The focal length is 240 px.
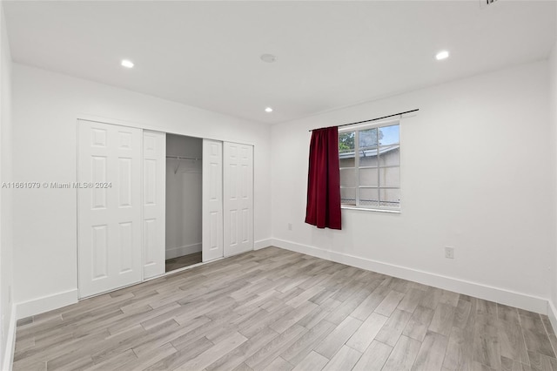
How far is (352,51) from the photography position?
2232 mm

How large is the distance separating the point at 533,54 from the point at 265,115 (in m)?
3.34

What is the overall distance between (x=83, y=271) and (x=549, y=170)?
5040 millimetres

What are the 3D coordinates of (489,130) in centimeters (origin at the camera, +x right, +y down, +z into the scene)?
(235, -62, 267)

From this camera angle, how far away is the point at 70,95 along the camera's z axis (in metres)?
2.66

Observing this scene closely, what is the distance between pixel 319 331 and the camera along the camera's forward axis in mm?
2133

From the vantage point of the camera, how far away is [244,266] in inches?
149

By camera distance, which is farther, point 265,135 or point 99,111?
point 265,135

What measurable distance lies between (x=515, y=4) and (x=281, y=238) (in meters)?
4.25

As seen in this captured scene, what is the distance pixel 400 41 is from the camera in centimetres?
207

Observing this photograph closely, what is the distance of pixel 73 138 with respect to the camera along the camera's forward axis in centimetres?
267

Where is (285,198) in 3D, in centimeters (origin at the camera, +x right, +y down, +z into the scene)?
(13, 27, 477)

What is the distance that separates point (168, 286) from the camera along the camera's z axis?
10.1 feet

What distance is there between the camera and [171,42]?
207 centimetres

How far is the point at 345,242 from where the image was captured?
388 centimetres

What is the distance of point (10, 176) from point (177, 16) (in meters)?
2.10

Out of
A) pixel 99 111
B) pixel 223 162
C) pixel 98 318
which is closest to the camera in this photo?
pixel 98 318

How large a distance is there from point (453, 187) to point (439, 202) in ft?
0.77

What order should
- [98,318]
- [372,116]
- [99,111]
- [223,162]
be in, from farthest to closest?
[223,162] > [372,116] > [99,111] > [98,318]

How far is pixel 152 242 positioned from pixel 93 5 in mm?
2685

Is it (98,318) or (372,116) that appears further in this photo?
(372,116)

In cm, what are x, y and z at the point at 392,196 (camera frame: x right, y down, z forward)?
(167, 16, 350)

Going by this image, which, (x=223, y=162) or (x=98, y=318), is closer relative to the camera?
(x=98, y=318)
